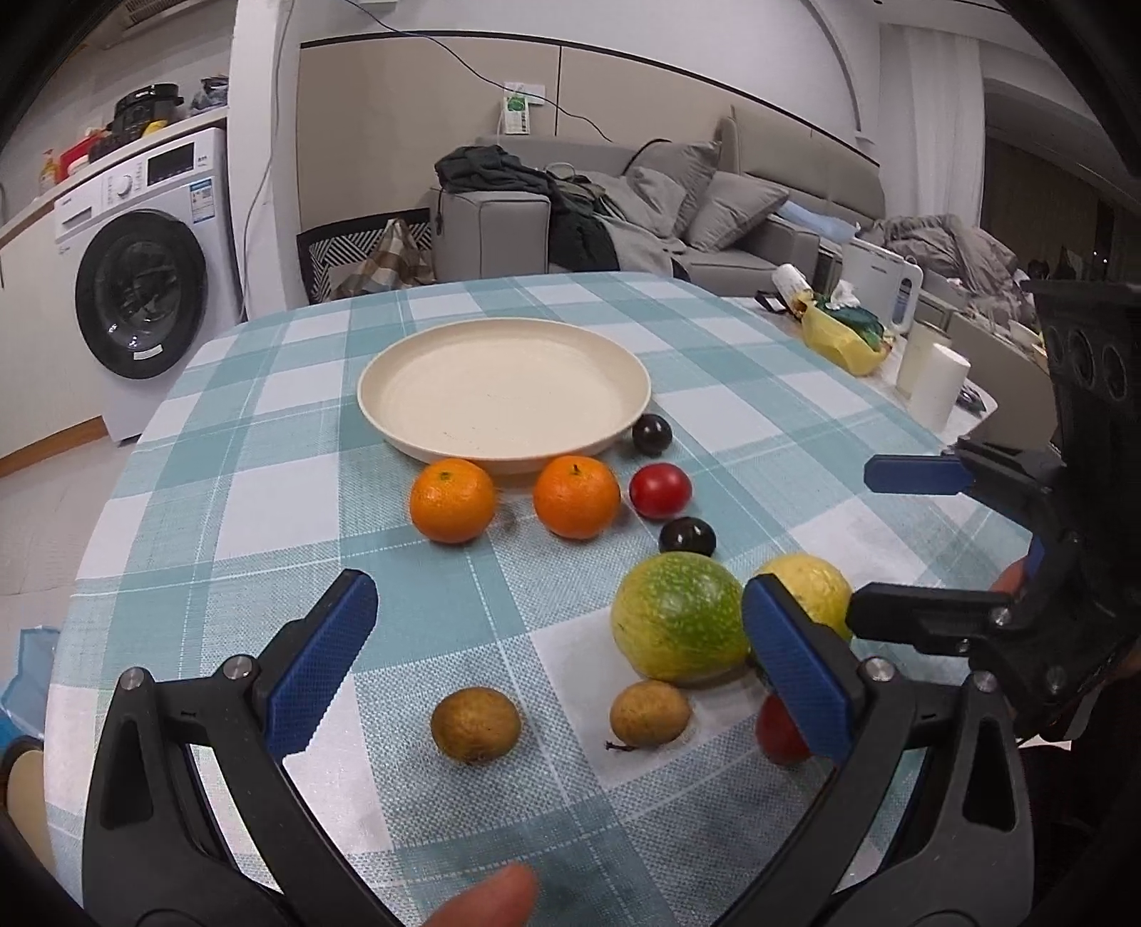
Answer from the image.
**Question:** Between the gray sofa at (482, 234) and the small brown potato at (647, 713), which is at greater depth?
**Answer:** Looks like the gray sofa.

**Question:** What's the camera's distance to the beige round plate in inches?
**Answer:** Depth: 12.2 in.

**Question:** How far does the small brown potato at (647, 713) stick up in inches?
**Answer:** I'd say 0.9 in.

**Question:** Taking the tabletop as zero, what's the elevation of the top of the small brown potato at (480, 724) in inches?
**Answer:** Its top is 1.1 in up.

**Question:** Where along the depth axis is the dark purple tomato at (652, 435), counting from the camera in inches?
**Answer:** About 10.1 in from the camera.

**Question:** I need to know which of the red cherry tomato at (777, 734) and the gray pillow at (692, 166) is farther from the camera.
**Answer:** The farther one is the gray pillow.

